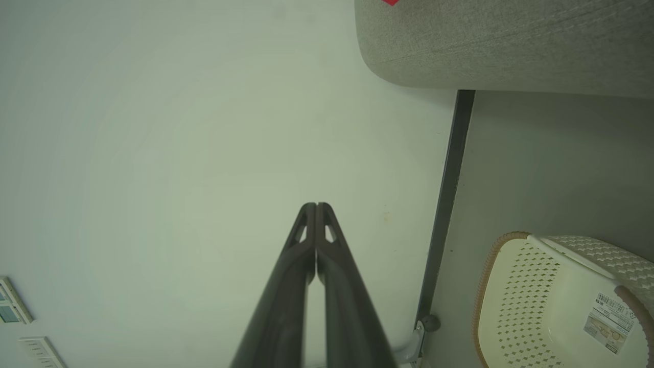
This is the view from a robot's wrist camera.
please estimate depth for the basket at column 537, row 302
Measure in cm. Return JSON. Answer: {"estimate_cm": 46.6}
Can you tell how far the surface at column 307, row 176 is from the camera? Measure in cm. Return JSON. Answer: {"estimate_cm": 63.8}
Guess how far the surface at column 465, row 154 is from the lens. Measure in cm. Return JSON. Answer: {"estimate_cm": 66.7}
How far from the camera would you say the surface at column 208, row 291 is? Measure in cm. Return JSON. Answer: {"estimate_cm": 72.7}
